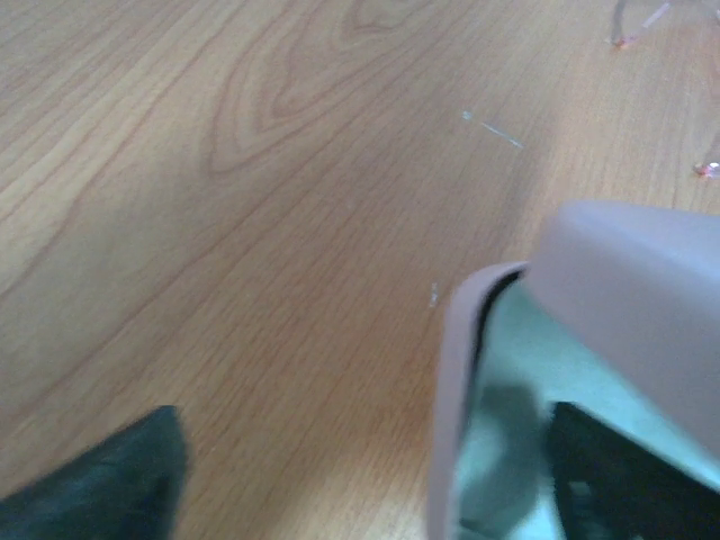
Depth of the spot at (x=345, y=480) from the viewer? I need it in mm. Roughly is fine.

128

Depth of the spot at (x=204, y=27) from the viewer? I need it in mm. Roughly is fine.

164

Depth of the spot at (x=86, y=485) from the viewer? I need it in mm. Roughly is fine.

65

